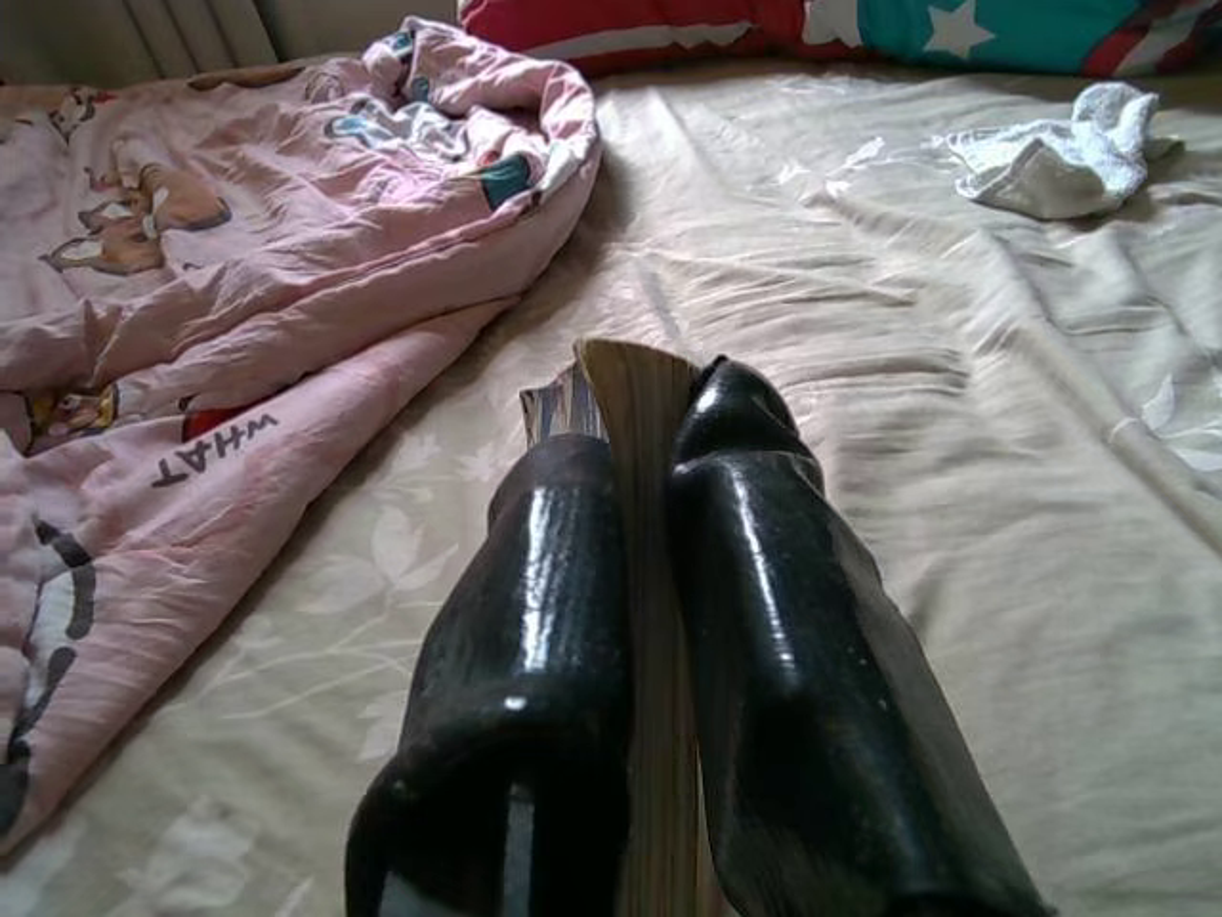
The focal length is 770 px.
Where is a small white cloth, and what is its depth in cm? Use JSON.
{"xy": [1051, 170], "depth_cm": 56.5}
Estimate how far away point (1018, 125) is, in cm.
68.0
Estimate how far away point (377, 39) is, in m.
1.329
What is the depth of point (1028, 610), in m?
0.309
